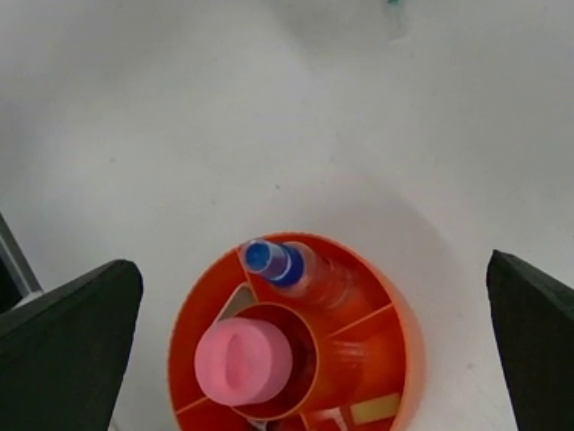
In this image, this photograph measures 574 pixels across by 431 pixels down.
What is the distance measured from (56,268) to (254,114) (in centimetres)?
22.0

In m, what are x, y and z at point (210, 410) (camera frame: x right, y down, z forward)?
(-0.046, 0.118, 0.378)

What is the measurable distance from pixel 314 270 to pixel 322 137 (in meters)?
0.167

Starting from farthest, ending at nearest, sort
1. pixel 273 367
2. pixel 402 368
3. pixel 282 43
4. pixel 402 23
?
pixel 282 43, pixel 402 23, pixel 402 368, pixel 273 367

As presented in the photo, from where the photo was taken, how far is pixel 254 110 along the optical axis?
0.509 meters

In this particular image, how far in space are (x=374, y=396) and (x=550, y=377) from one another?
0.928 feet

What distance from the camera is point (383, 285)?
340mm

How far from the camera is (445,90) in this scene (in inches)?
17.73

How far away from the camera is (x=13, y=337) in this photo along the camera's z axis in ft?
0.325

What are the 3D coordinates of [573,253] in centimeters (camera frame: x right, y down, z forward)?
(19.0, 2.5, 39.1)

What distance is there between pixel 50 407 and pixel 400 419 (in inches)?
9.89

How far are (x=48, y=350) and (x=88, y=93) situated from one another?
0.514 meters

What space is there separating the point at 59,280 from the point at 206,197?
15.3cm

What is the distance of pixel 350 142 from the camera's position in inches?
18.51

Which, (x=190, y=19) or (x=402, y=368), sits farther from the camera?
(x=190, y=19)

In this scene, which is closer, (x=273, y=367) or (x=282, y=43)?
(x=273, y=367)

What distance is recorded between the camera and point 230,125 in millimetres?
515

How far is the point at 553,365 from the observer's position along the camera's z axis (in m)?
0.104

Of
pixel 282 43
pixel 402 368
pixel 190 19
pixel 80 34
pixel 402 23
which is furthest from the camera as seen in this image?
pixel 80 34

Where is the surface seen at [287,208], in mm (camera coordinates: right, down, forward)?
(1, -6, 477)

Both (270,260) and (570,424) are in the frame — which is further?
(270,260)

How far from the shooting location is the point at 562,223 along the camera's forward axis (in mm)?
398

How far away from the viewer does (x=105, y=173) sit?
1.809 ft
